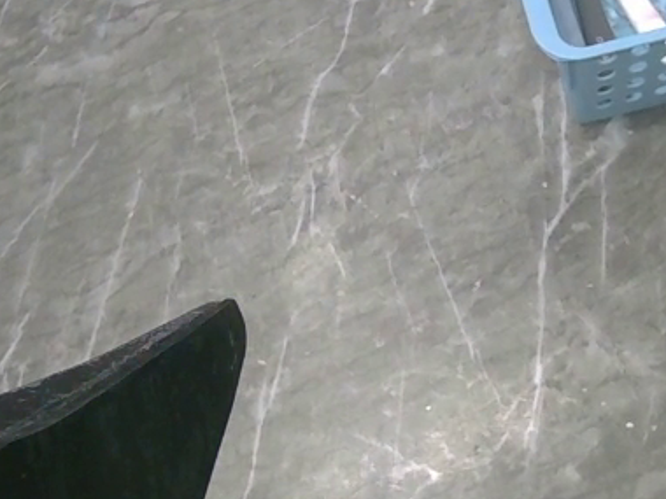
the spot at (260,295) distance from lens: 16.1 inches.
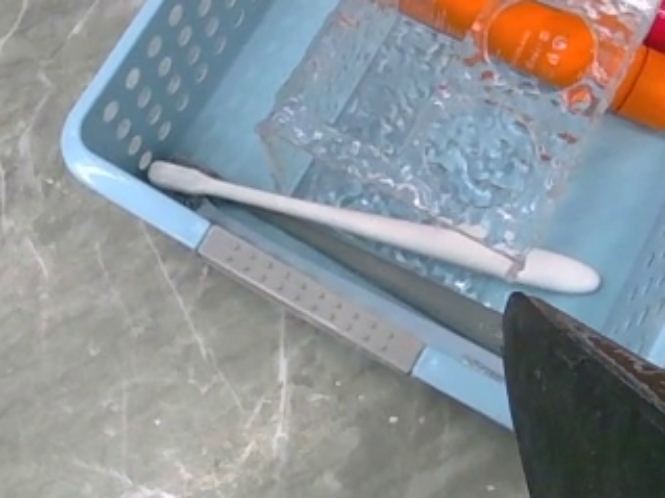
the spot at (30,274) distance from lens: 15.2 inches.
